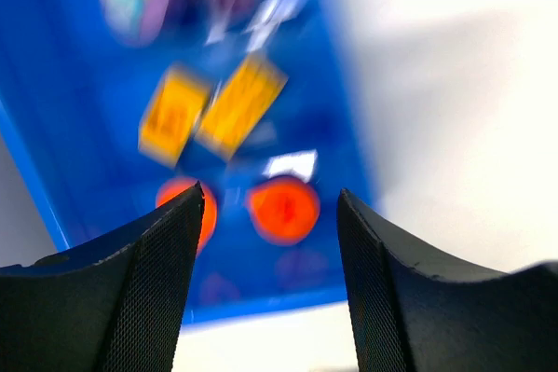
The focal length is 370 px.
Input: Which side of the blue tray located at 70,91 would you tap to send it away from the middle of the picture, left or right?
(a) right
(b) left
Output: a
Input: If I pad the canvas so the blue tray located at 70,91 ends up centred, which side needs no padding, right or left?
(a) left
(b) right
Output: b
